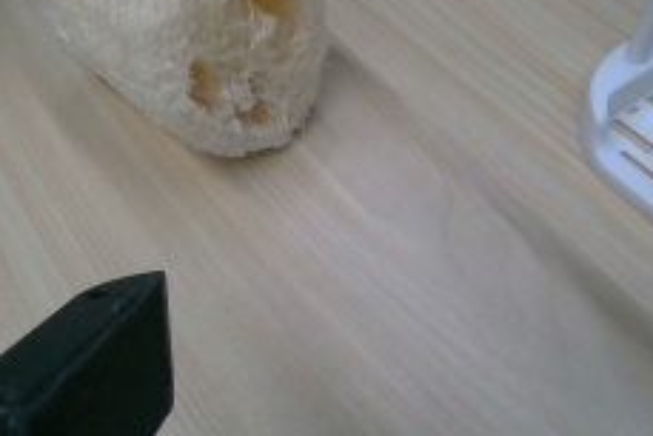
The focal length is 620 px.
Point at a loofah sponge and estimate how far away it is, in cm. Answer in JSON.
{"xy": [183, 4], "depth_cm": 15.4}
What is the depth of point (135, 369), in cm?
7.7
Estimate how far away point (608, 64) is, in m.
0.197
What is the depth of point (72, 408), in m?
0.064
